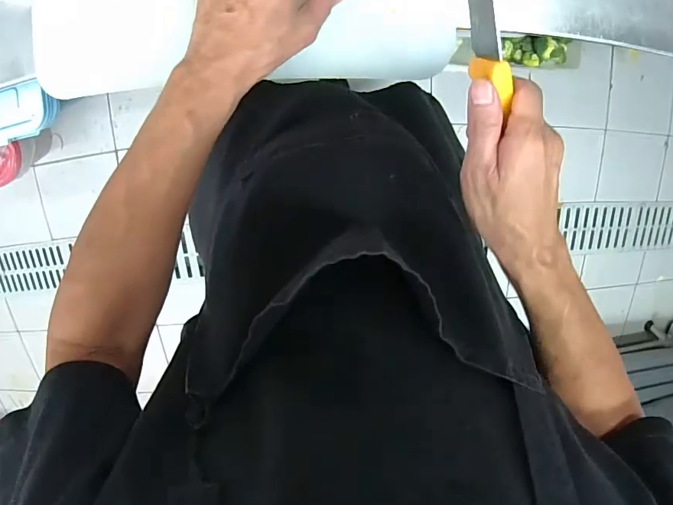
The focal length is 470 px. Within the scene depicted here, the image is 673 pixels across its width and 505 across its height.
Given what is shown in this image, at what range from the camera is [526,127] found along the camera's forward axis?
276mm

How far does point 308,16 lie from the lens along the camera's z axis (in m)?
0.320

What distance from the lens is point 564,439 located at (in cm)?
23.0

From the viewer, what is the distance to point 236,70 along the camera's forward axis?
0.312 metres

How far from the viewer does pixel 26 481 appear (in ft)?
0.654

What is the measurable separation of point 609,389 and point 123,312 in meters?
0.374

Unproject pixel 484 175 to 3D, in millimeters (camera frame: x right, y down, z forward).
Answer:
(95, -50, 290)

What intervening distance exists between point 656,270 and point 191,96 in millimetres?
1936

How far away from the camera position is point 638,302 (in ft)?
5.493

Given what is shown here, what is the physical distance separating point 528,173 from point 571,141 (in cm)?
128.9

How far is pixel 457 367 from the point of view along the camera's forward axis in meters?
0.254

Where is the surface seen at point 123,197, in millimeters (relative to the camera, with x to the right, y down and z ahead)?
(-146, -38, 298)

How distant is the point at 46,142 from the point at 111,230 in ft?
3.904

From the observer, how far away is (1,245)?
1333 millimetres

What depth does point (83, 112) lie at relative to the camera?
1.182 meters

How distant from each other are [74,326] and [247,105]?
1.885 ft

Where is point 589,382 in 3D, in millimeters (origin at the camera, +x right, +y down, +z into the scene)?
(199, 100, 321)
